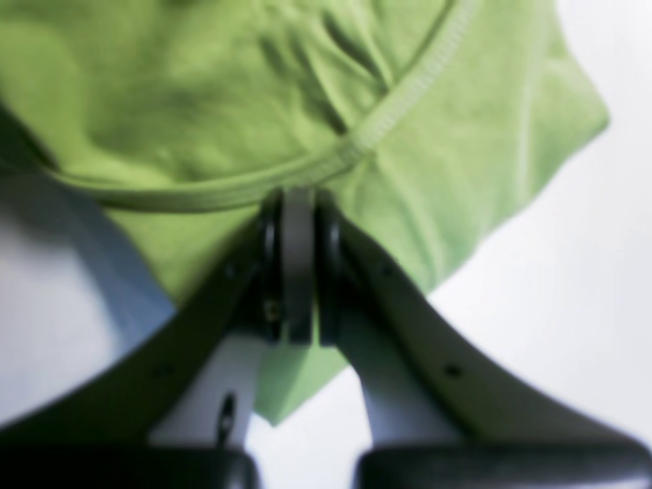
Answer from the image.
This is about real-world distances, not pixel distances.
The direct distance between the point at (73,403) and the point at (2,308) works out to 5.2 in.
Between the point at (380,372) and the point at (2,308), the nearer to the camera turns out to be the point at (380,372).
In the comparison between the point at (77,300) and the point at (621,350), the closer to the camera is the point at (77,300).
Of the point at (24,161) and the point at (413,355), the more distant from the viewpoint is the point at (24,161).
